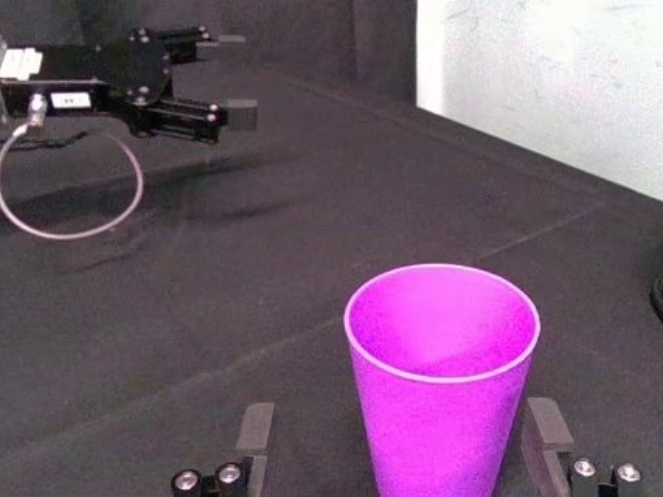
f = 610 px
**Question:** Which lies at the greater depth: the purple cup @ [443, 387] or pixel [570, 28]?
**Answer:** I think pixel [570, 28].

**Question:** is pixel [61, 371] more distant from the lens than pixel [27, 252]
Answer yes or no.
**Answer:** No

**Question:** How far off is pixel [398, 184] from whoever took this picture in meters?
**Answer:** It's about 0.50 m away.

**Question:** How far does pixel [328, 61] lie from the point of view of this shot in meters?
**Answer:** 0.99 m or so.

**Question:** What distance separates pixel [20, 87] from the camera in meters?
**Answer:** 0.36 m.

